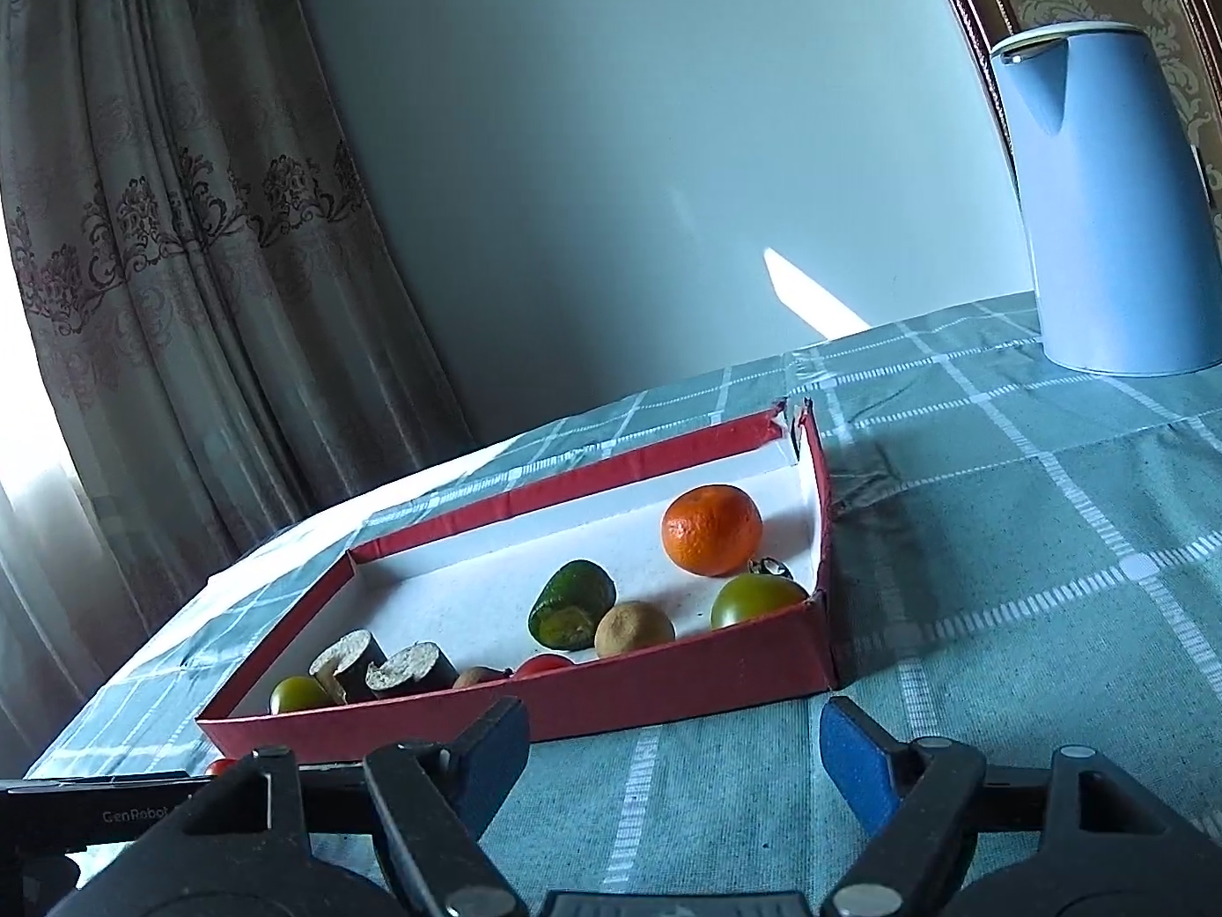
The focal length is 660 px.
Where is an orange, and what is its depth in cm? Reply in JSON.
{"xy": [714, 523], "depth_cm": 27.0}
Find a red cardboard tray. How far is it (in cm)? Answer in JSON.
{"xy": [460, 579], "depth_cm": 37.9}
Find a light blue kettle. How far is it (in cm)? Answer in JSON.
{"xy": [1129, 280], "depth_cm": 29.6}
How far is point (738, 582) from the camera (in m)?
0.213
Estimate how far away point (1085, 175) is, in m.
0.282
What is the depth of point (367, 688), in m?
0.259
